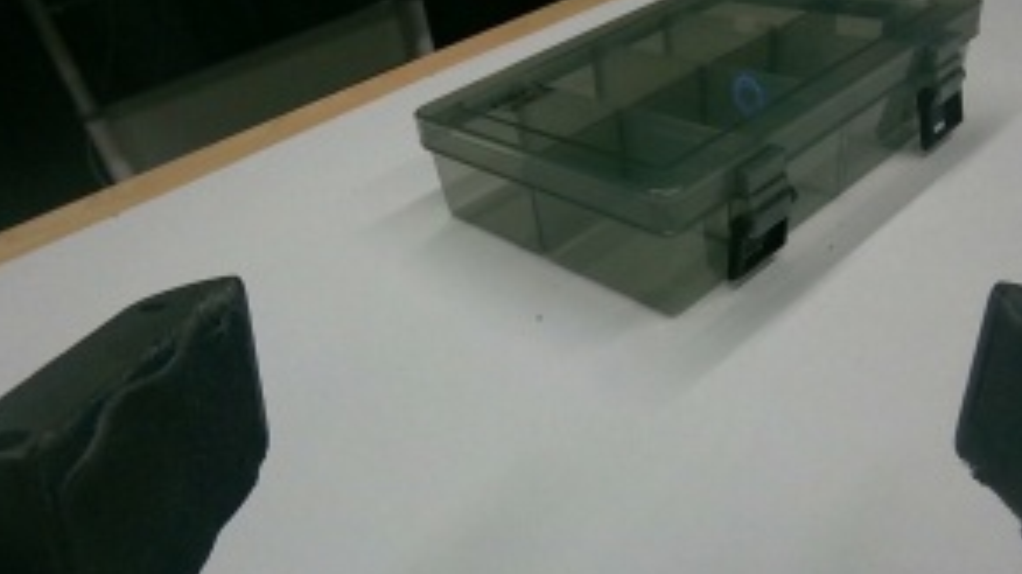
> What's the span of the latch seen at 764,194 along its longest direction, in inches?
1.5
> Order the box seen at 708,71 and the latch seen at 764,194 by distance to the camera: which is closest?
latch
